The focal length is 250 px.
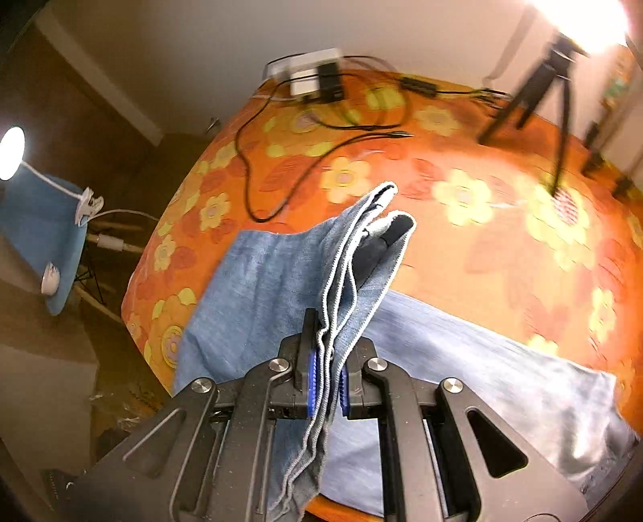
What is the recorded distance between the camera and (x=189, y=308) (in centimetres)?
30.4

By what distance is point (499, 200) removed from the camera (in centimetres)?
22.7

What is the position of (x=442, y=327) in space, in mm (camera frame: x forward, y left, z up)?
(197, -110, -63)

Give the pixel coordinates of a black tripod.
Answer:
[538, 84]

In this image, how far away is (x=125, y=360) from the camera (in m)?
0.770

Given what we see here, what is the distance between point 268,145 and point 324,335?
342 mm

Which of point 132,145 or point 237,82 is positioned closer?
point 237,82

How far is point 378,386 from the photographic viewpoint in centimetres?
7.3

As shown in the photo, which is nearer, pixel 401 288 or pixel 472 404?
pixel 472 404

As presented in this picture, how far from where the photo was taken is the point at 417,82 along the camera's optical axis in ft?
0.990

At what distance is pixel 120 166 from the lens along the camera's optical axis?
1.086 meters

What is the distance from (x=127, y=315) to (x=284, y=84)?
543 millimetres

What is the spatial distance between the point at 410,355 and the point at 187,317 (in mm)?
285

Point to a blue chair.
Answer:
(44, 233)

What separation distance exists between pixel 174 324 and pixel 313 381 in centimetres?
31.5

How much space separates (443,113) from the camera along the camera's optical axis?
0.934 feet

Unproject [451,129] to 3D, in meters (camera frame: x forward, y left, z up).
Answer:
(0.274, -0.182, 0.177)

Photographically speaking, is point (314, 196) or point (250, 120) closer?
point (314, 196)

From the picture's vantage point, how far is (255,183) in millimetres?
336
